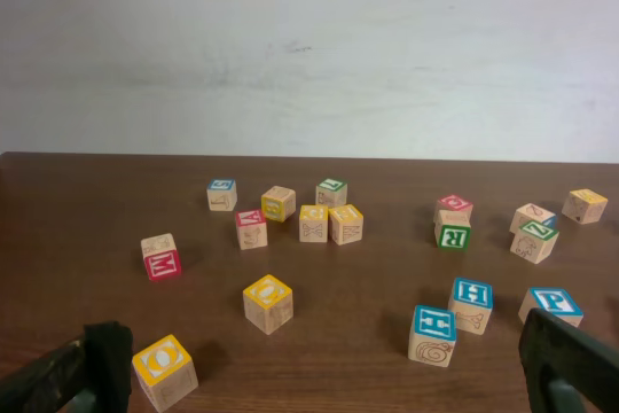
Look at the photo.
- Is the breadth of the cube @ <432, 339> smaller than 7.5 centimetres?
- yes
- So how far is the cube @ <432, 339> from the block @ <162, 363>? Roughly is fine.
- distance from the cube @ <432, 339> to the block @ <162, 363> is roughly 19 centimetres
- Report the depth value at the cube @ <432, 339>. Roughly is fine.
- In camera coordinates, the cube @ <432, 339> has a depth of 27 centimetres.
